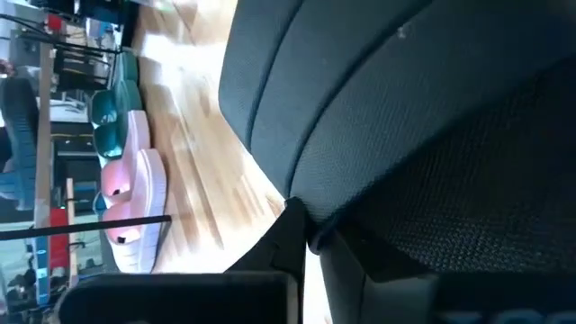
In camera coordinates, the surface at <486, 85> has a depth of 0.06 meters.
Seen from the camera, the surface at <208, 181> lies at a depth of 0.31 meters.
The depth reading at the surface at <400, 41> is 0.08 meters.
